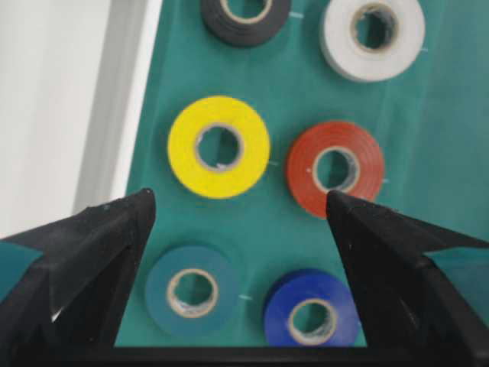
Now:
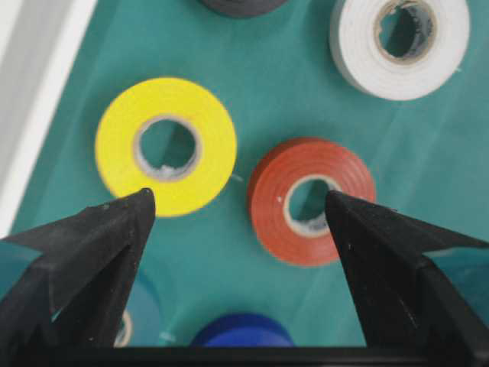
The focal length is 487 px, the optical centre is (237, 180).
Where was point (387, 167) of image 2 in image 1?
[388, 134]
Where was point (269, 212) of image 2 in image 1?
[303, 182]
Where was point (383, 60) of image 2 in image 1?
[364, 53]
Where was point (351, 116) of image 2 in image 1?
[350, 100]
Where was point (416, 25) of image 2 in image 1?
[384, 24]
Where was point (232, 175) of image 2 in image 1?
[269, 161]
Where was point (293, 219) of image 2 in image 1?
[323, 185]
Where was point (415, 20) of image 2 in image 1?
[382, 20]
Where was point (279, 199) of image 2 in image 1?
[308, 170]
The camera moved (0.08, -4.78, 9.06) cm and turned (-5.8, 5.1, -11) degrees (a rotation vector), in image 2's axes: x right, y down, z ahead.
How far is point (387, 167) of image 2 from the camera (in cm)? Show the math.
In image 1: (388, 134)
Lens distortion: small
Without the rotation = (388, 134) rotated by (5.8, -5.1, 11) degrees = (354, 111)
Shift in y = 111 - 167 = -56 px
Pixels from centre = 111 - 180 = -69 px
Depth = (focal length · move down - pixels from centre · move ahead) / shift = (487 · (-4.78) - (-69) · 9.06) / (-56) = (-2327.86 - (-625.14)) / (-56) = -1702.72 / (-56) = 30.4 cm
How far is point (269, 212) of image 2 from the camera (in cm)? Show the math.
In image 1: (303, 182)
Lens distortion: small
Without the rotation = (303, 182) rotated by (5.8, -5.1, 11) degrees = (263, 141)
Shift in y = 141 - 212 = -71 px
Pixels from centre = 141 - 180 = -39 px
Depth = (focal length · move down - pixels from centre · move ahead) / shift = (487 · (-4.78) - (-39) · 9.06) / (-71) = (-2327.86 - (-353.34)) / (-71) = -1974.52 / (-71) = 27.8 cm
